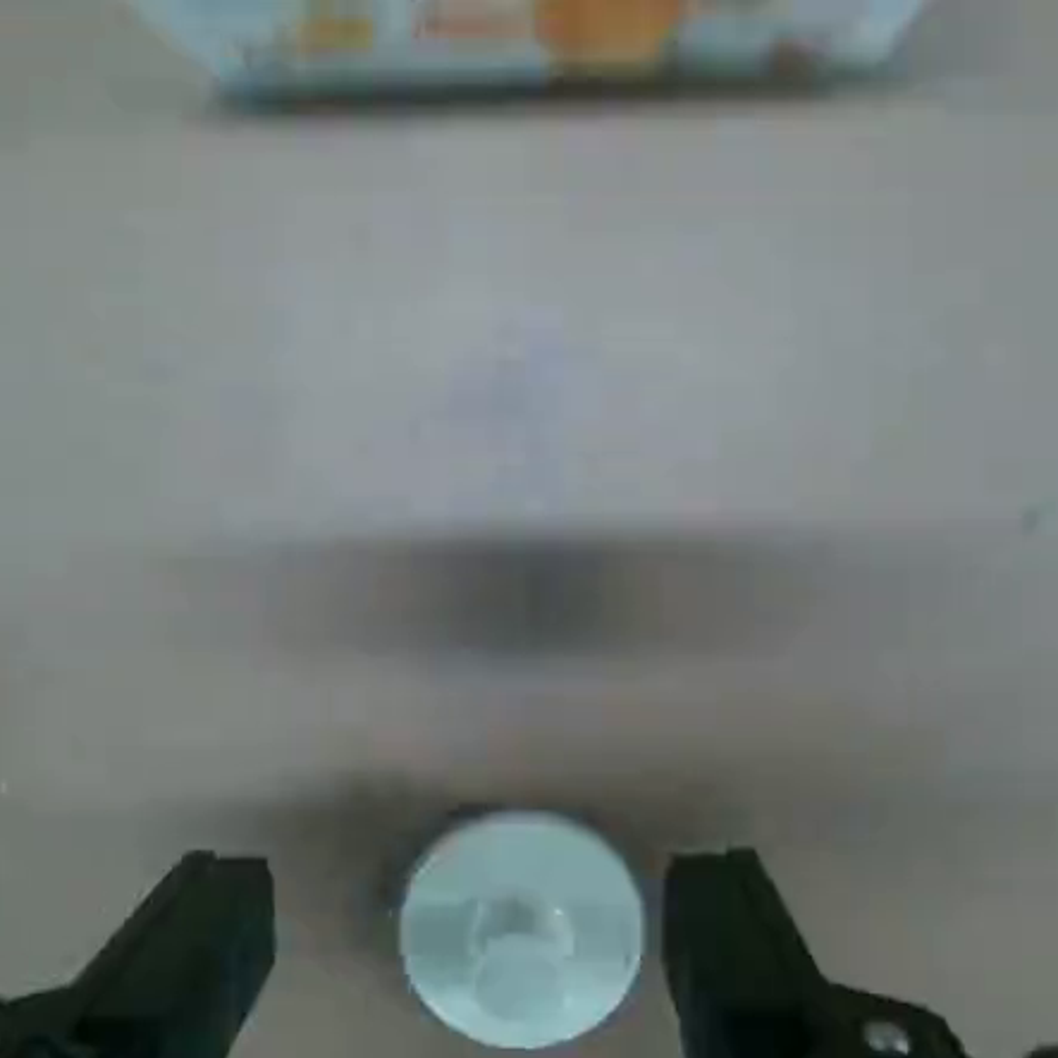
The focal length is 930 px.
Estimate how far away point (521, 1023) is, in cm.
23.0
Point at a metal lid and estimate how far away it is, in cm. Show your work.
Pixel: (519, 932)
Opposite edges: (397, 931), (646, 931)
Span in pixels = 646 - 397 = 249 px
Physical span ≈ 6.2 cm
Depth = focal length × physical span / span in pixels = 930 × 6.2 / 249 = 23.2 cm
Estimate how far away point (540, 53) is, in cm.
19.3
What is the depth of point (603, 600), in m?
0.23
